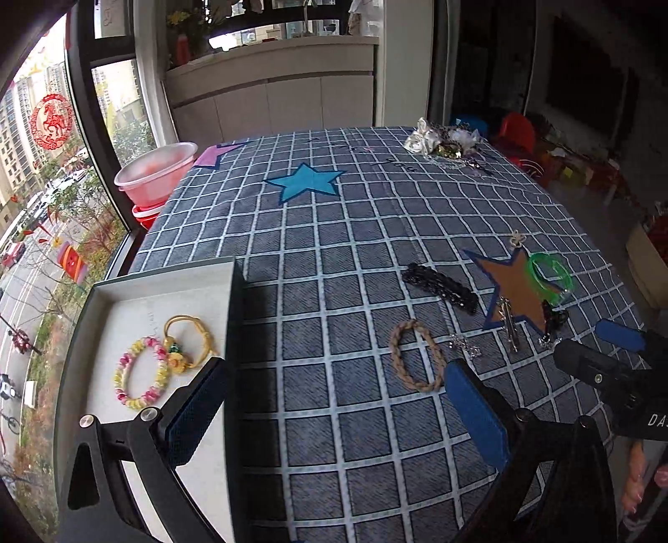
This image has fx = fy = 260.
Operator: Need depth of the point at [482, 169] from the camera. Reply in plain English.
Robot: I'd estimate 427 mm.
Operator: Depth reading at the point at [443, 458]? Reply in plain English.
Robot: I'd estimate 144 mm.
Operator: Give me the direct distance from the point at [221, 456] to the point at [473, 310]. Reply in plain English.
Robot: Close to 250 mm.
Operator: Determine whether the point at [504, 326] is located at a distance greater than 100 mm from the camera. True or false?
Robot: true
